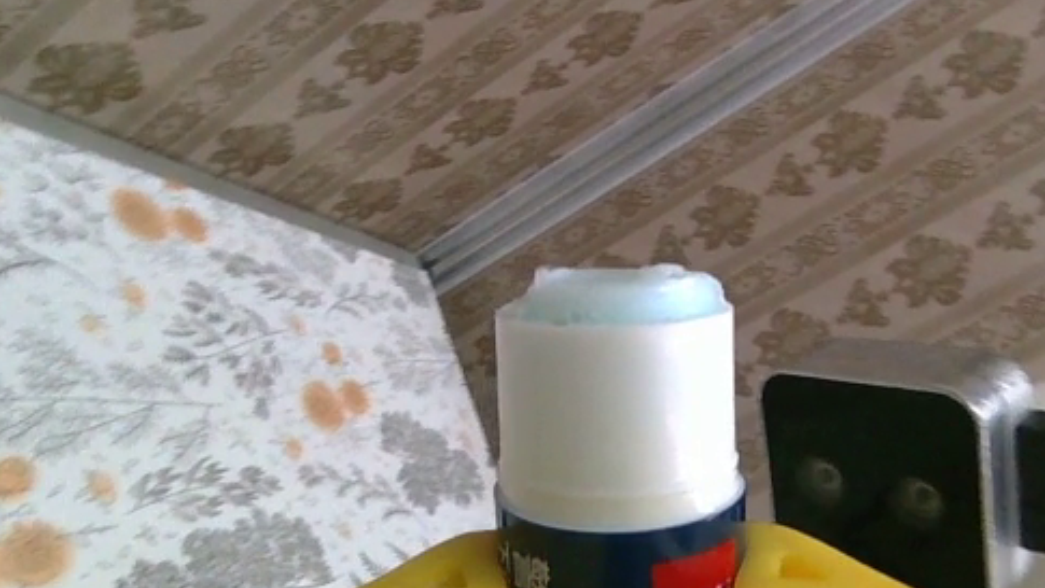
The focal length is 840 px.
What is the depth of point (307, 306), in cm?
66.5
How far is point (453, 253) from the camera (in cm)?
91.5
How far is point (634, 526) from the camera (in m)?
0.07
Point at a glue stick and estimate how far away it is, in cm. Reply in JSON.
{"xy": [619, 485], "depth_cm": 7.4}
